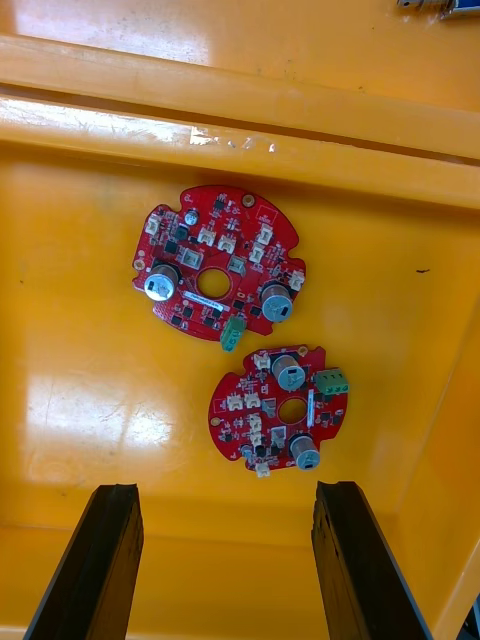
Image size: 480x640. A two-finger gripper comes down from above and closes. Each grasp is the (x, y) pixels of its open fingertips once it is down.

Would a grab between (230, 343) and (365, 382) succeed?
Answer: Yes

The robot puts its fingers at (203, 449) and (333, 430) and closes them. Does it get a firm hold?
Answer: Yes

